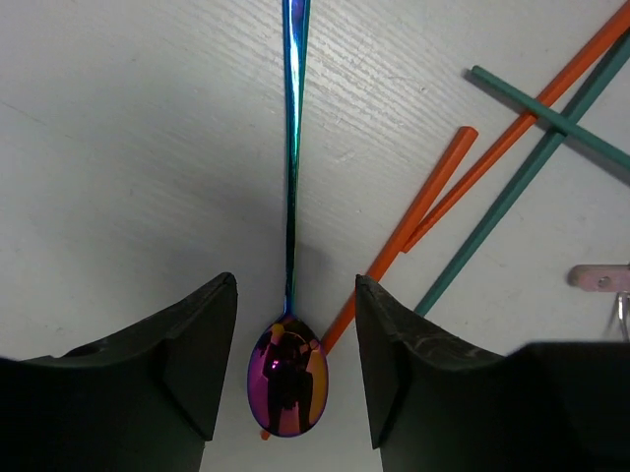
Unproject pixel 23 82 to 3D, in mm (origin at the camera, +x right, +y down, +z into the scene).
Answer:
(-111, -61, 149)

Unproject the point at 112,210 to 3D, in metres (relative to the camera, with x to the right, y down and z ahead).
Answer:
(-0.085, -0.013, 0.167)

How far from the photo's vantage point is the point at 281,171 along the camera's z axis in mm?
167

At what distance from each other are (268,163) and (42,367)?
0.434 feet

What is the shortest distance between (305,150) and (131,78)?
0.246 feet

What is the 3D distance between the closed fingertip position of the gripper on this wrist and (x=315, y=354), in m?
0.050

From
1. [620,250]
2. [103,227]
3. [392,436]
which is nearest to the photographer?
[392,436]

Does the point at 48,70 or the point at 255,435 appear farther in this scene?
the point at 255,435

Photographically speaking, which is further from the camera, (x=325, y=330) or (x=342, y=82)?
(x=325, y=330)

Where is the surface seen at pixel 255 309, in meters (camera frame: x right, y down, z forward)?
(-0.025, 0.034, 0.186)

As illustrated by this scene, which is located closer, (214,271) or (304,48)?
(304,48)

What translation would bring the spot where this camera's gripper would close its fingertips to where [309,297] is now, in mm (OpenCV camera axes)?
(6, 11, 37)

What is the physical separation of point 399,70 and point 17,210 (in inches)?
6.77

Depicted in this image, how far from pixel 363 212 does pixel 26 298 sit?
16.0 cm

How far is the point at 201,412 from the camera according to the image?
10.2cm

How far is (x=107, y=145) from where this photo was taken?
15.8 centimetres

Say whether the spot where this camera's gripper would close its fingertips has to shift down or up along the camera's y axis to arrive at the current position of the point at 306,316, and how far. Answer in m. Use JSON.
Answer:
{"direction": "down", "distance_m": 0.021}

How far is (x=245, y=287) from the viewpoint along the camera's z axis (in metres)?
0.183

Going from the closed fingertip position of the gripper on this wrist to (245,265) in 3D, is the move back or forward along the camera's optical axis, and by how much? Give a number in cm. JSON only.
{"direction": "forward", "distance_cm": 3.0}

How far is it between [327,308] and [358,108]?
0.307 feet

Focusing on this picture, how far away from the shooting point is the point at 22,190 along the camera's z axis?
161mm

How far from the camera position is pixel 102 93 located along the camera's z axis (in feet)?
0.500

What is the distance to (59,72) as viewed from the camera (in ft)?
0.488

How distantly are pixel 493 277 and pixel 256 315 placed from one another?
0.119 meters

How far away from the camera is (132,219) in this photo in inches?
6.64

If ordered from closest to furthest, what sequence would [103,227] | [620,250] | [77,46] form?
[77,46] → [103,227] → [620,250]

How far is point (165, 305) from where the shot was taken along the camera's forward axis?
18.2cm
